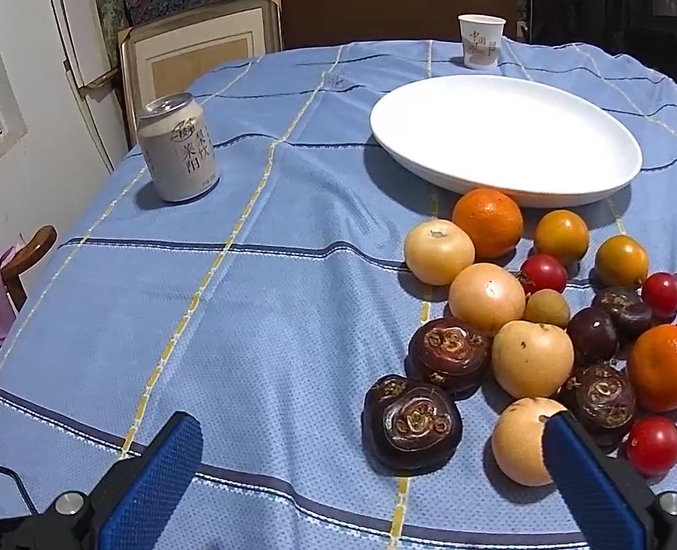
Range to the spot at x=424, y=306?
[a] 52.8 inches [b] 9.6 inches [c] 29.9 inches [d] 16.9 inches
b
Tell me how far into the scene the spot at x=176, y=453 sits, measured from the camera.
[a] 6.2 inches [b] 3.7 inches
b
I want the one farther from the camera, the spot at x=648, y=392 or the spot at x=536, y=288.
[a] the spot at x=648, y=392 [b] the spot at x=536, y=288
b
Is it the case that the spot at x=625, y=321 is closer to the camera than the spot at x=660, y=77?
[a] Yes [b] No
a
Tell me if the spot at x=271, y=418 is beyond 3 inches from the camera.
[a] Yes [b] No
a
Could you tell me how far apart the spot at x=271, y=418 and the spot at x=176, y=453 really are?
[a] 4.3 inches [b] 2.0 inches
a
